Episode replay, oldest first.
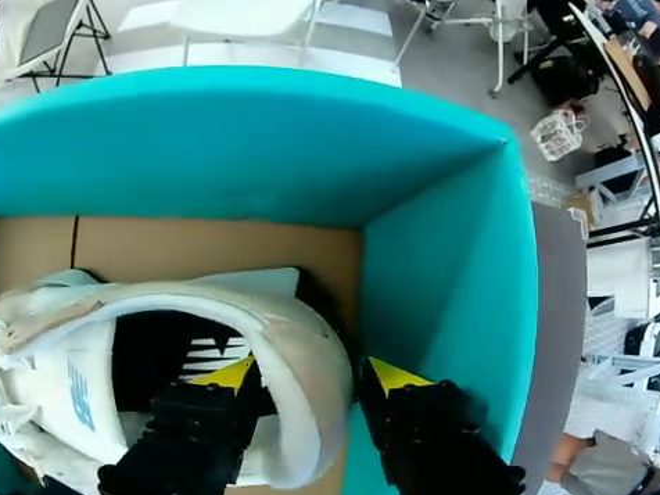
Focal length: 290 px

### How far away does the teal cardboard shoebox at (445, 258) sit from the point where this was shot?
3.9 inches.

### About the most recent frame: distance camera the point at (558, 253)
10.0 inches.

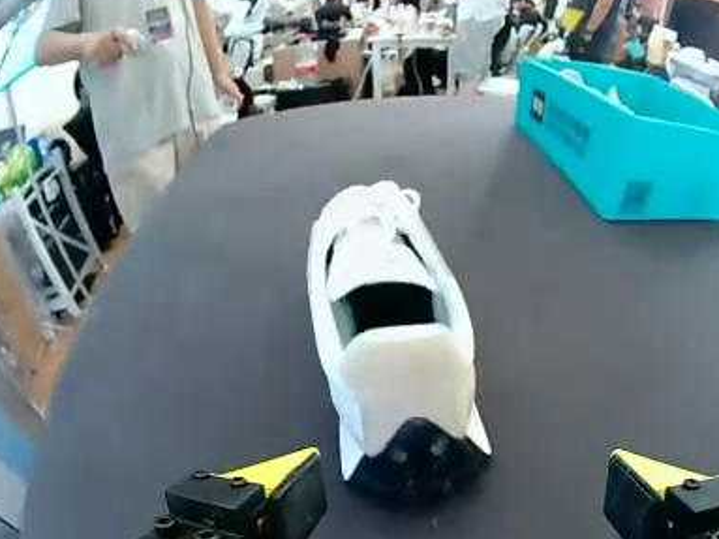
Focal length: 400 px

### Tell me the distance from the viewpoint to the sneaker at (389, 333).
6.3 inches.

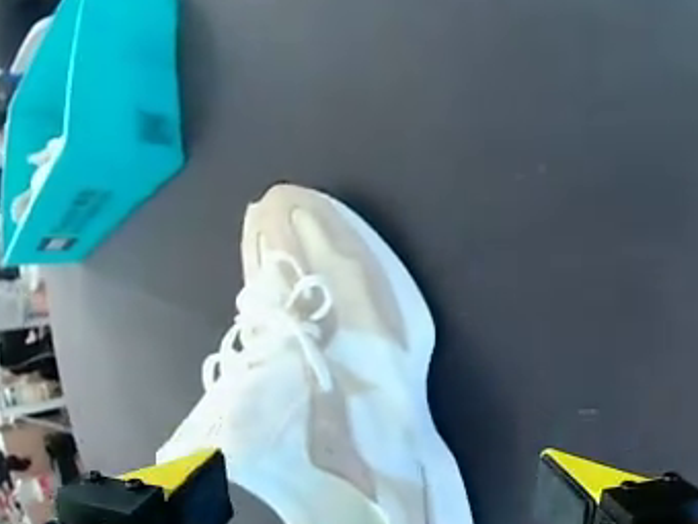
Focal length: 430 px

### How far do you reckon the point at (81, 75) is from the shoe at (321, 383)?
15.0 inches.

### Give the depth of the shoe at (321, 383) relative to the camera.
8.3 inches.

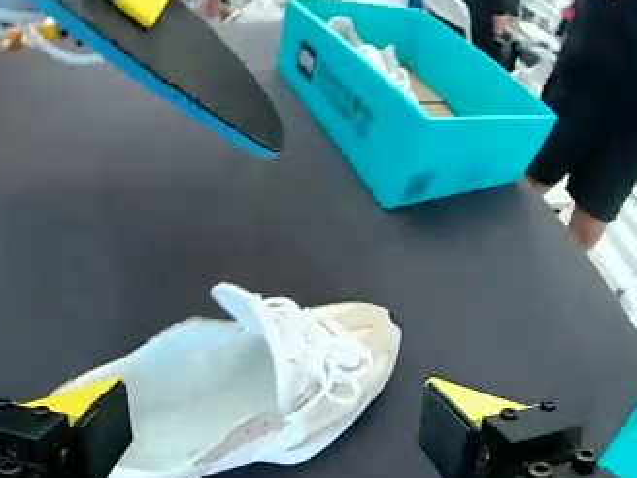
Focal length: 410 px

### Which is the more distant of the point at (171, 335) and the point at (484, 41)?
The point at (484, 41).

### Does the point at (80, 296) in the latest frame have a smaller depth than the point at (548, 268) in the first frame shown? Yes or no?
No.

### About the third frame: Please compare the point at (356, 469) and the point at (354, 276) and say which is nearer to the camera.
The point at (356, 469).

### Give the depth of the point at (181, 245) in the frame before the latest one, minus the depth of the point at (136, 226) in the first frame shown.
10.7 inches.

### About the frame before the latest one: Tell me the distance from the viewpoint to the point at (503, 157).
9.8 inches.

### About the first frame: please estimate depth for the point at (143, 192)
4.7 inches.

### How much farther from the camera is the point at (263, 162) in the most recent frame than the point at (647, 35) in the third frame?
12.6 inches.

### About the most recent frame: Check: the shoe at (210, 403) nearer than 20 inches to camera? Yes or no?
Yes.

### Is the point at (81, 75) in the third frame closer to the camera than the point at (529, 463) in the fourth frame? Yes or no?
No.

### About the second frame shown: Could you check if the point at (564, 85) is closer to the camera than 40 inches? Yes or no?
Yes.

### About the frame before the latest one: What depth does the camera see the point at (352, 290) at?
9.7 inches.

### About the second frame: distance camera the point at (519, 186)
19.2 inches.

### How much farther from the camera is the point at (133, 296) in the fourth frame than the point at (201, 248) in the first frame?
7.0 inches.

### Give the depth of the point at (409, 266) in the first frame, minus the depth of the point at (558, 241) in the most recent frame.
-17.4 inches.

